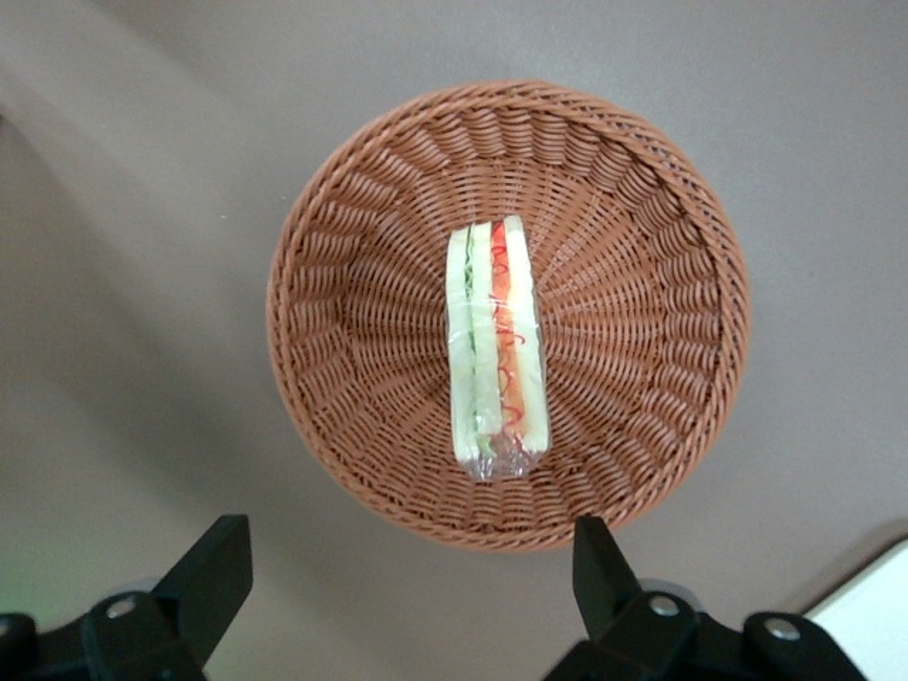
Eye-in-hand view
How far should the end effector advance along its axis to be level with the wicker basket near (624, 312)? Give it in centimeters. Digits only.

21.0

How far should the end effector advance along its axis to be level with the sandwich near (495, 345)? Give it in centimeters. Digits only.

13.9

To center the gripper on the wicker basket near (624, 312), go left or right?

right

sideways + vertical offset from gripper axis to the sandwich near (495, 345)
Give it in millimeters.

right 33, up 31

